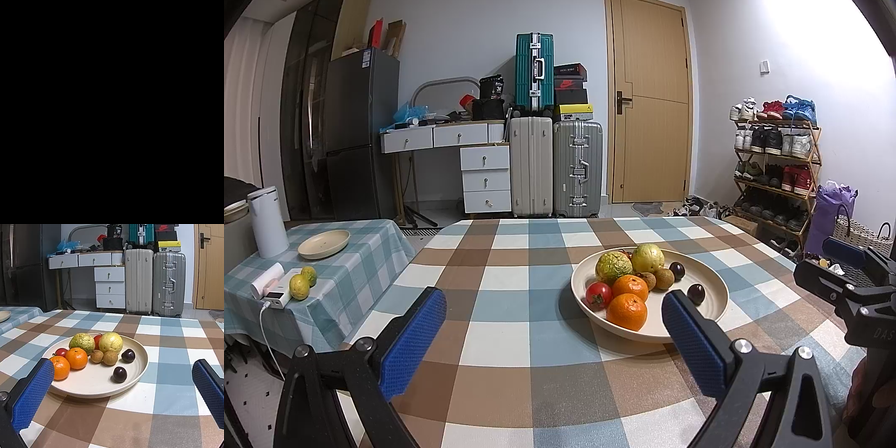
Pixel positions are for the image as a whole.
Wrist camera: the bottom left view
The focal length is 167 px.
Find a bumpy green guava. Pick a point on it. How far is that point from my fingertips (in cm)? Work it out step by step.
Where the fingertips would meet: pixel (124, 360), depth ~ 12.9 cm
Bumpy green guava: pixel (82, 343), depth ~ 32.2 cm
Ahead = object depth - fingertip depth = 32.2 - 12.9 = 19.3 cm
Right of the fingertips ~ -8.2 cm
Down from the fingertips ~ 2.2 cm
Straight-line distance = sqrt(ahead**2 + right**2 + down**2) = sqrt(19.3**2 + (-8.2)**2 + 2.2**2) = 21.1 cm
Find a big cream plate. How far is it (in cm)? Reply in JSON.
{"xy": [137, 368], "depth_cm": 29.6}
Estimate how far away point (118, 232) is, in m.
1.846
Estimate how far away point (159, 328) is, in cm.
48.8
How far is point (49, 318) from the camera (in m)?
0.581
